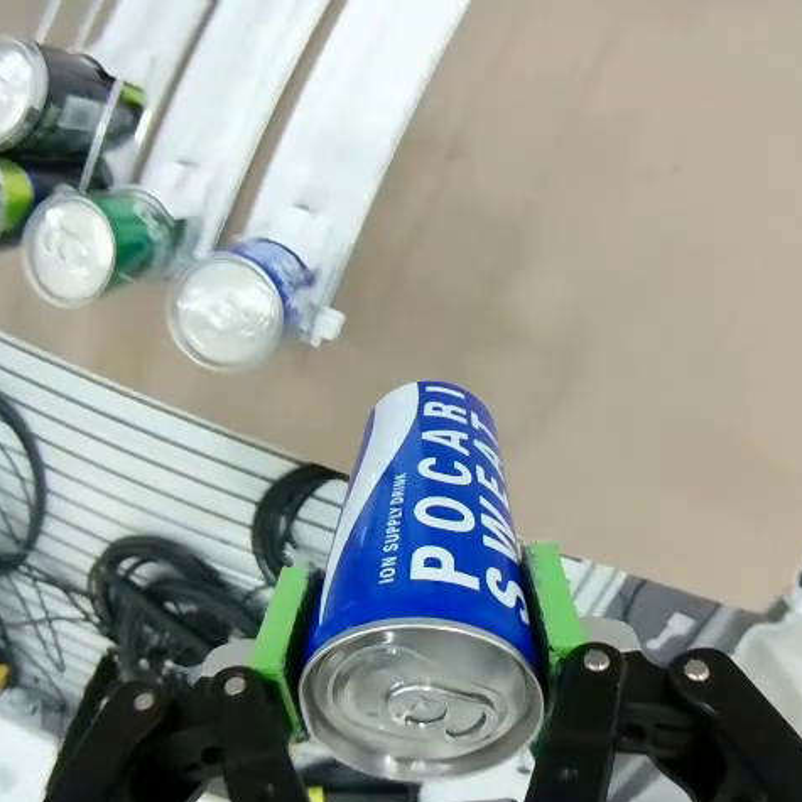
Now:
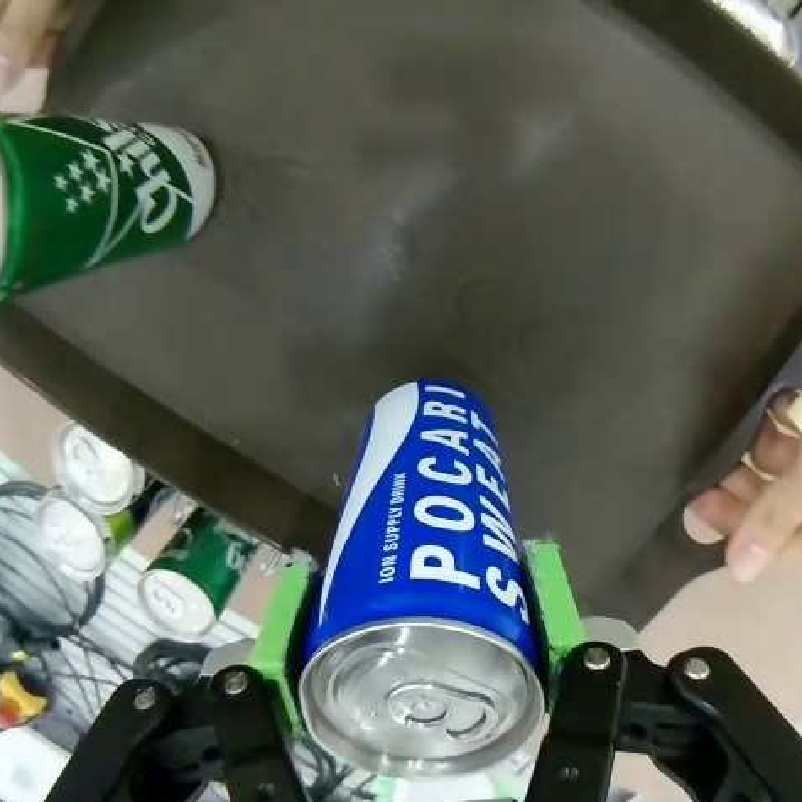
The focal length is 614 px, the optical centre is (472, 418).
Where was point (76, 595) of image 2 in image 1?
[19, 513]
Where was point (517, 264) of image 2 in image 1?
out of view
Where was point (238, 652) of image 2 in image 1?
on the gripper
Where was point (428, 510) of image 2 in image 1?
moved
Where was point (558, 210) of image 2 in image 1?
out of view
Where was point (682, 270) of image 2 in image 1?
out of view
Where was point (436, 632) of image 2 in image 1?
moved
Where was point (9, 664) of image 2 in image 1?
out of view
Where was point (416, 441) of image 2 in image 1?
moved
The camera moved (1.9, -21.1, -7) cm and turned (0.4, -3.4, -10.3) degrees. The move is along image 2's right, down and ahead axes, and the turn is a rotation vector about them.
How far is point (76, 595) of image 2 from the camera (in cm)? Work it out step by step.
Same point in image 1: (19, 513)
Lens distortion: too large to triangulate
Estimated depth: about 66.1 cm
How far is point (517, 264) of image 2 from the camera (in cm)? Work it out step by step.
Same point in image 1: out of view, so can't triangulate
Estimated depth: about 24.0 cm
